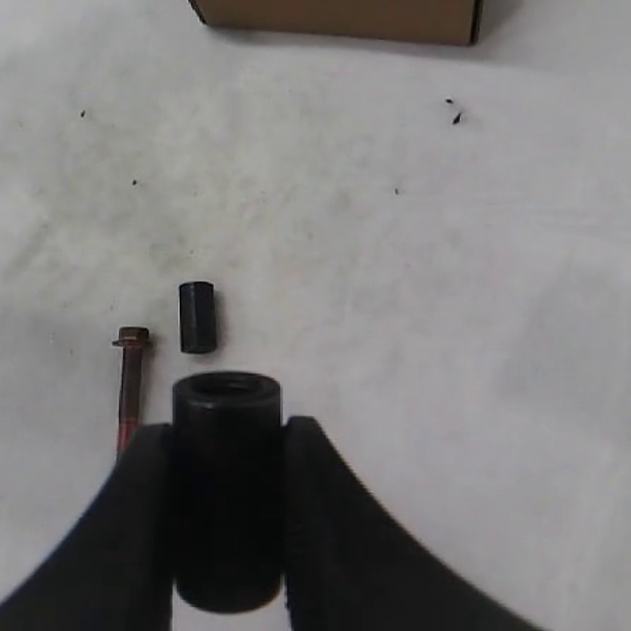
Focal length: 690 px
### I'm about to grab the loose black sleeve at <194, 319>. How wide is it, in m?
~0.019 m.

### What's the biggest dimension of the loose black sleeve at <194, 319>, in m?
~0.036 m.

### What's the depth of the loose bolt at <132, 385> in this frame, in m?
~0.360 m.

